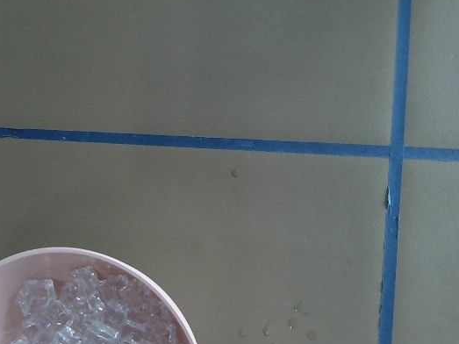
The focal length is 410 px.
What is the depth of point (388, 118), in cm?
33.8
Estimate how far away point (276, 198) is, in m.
0.348
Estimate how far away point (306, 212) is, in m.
0.343
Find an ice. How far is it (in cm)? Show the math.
Pixel: (36, 291)
Endpoints: (17, 303), (53, 285)
Span in pixels = √((53 − 17)² + (303 − 285)²) = 40 px
Actual span ≈ 3.1 cm
Distance from the camera = focal length × actual span / span in pixels = 410 × 3.1 / 40 = 31.8 cm
